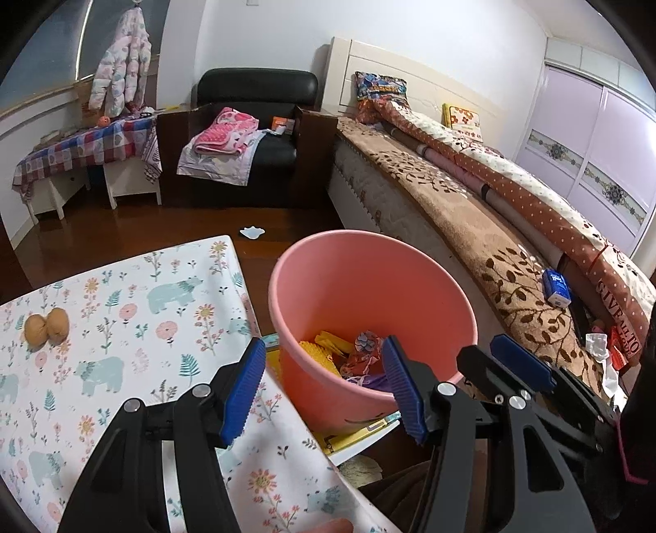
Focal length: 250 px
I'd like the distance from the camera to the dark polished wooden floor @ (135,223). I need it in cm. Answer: 105 centimeters.
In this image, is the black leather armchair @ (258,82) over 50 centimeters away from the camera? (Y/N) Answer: Y.
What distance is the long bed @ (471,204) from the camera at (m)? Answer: 0.58 meters.
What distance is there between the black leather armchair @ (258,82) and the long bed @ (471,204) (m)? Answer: 1.47 meters.
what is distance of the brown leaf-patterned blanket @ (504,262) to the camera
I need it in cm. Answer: 40 centimeters.
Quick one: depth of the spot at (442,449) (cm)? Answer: 5 centimeters.
